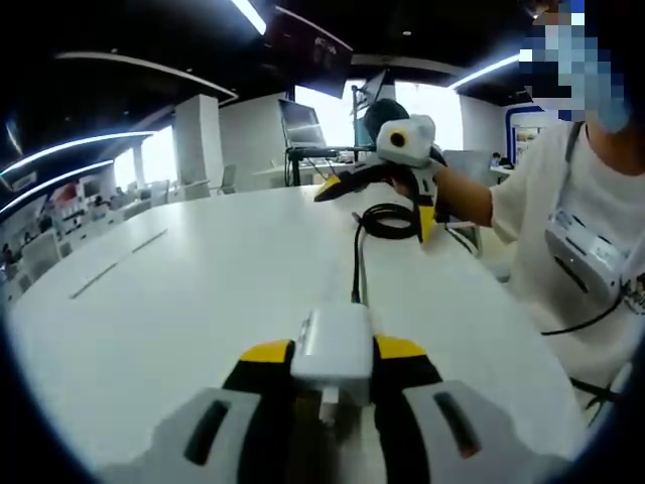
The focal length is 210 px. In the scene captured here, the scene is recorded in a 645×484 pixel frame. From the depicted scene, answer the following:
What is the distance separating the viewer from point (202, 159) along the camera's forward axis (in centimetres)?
345.9

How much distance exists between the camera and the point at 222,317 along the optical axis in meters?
0.153

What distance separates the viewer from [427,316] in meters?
0.140

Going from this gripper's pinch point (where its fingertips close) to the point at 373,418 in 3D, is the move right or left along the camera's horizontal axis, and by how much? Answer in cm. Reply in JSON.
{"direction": "right", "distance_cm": 2.3}

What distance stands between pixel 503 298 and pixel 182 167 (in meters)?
4.903

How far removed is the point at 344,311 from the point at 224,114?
18.685ft

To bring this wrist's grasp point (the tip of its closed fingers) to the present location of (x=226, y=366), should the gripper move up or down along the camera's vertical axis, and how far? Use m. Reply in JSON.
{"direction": "down", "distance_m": 0.030}

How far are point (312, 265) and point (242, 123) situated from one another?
17.282ft

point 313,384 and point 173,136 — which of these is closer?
point 313,384

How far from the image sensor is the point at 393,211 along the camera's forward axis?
13.95 inches

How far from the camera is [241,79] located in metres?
3.239

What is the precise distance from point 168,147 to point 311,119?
512.9cm

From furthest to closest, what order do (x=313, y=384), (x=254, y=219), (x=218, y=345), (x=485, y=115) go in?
(x=485, y=115), (x=254, y=219), (x=218, y=345), (x=313, y=384)

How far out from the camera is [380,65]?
320.5cm

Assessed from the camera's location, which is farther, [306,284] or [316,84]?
[316,84]

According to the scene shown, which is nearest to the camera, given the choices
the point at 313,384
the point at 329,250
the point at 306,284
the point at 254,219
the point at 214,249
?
the point at 313,384

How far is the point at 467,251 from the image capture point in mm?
224

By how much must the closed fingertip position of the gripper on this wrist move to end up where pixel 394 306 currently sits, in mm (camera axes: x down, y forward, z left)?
(1, 32, -55)

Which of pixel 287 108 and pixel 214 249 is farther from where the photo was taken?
pixel 287 108

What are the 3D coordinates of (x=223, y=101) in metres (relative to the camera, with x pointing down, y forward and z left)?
(-3.362, 3.864, 2.520)

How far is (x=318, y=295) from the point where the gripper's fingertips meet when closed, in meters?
0.054

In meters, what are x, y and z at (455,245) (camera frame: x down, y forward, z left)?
(0.006, 0.243, -0.166)

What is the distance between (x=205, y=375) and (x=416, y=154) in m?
0.335

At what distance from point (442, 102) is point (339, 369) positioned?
5554 millimetres

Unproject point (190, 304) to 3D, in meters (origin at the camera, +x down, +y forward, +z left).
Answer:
(0.061, 0.168, 0.131)

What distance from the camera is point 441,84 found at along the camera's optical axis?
3.346 m

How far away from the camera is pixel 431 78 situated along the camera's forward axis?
328.5cm
